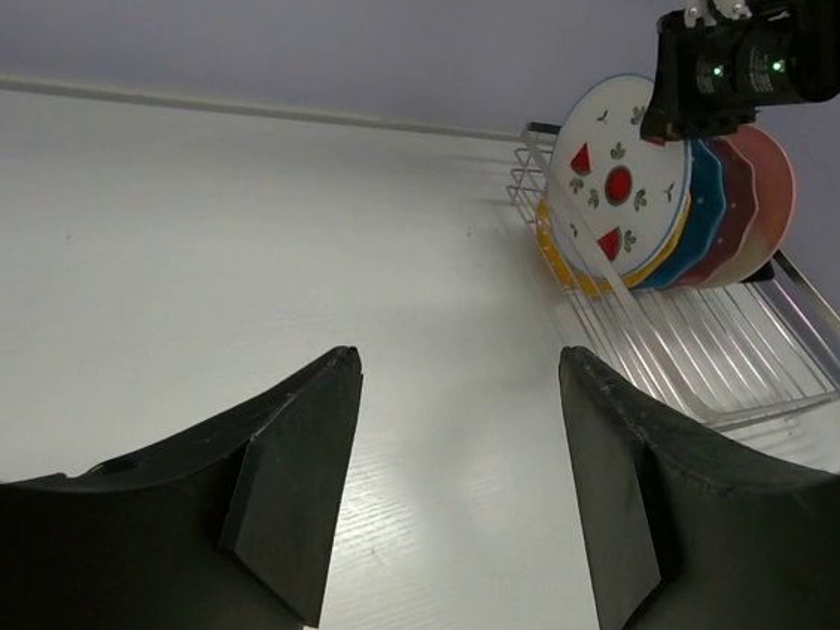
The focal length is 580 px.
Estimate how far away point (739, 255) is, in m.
0.661
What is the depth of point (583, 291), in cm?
65.1
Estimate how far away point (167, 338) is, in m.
0.441
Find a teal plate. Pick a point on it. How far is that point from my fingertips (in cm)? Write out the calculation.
Where the fingertips would meet: at (457, 356), depth ~ 14.9 cm
Teal plate: at (709, 203), depth ~ 60.7 cm
Ahead = object depth - fingertip depth = 60.7 - 14.9 = 45.8 cm
Right of the fingertips ~ 24.5 cm
Down from the fingertips ~ -11.0 cm
Total distance = sqrt(ahead**2 + right**2 + down**2) = sqrt(45.8**2 + 24.5**2 + (-11.0)**2) = 53.1 cm
